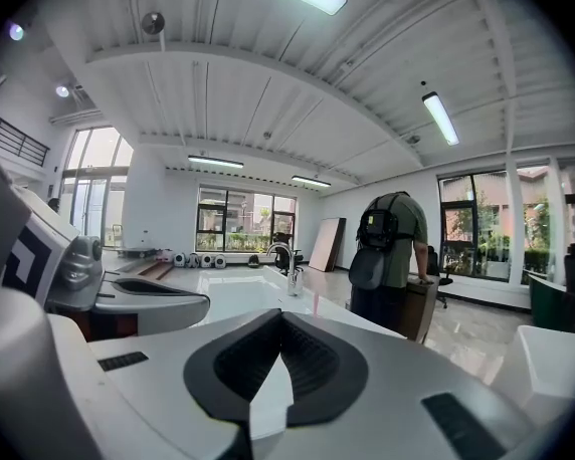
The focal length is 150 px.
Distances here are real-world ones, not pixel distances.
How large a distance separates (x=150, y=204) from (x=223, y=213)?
2030 millimetres

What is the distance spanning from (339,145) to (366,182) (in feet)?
5.278

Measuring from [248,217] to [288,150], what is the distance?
2.389 m

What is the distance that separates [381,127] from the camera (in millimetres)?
1648

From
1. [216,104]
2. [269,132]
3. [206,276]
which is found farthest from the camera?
[269,132]

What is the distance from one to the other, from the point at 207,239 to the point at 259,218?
1.658 meters

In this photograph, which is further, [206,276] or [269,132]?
[269,132]

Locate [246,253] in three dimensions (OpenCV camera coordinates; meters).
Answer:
(-1.173, 0.677, 4.249)

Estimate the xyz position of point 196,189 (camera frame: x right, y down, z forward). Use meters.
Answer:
(-2.469, -1.132, 3.716)

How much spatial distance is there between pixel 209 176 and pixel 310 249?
12.426 feet

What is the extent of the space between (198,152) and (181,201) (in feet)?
5.068

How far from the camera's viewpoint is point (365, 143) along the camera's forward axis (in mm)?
2259

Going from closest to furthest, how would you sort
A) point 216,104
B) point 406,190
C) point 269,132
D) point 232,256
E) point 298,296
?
point 298,296 < point 216,104 < point 269,132 < point 406,190 < point 232,256

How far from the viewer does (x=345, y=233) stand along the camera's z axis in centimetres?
416.9

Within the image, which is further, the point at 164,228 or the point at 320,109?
the point at 164,228

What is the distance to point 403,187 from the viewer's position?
288.2cm

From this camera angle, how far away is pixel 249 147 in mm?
2619

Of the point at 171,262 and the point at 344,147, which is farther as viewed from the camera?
the point at 171,262

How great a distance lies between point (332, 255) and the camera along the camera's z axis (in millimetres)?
3948

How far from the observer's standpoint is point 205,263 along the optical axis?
3.564 meters

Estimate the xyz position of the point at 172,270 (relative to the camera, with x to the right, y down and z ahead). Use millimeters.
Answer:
(-2684, 930, 2957)

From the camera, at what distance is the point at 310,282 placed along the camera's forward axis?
118.70 inches

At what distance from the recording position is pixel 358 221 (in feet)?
12.605
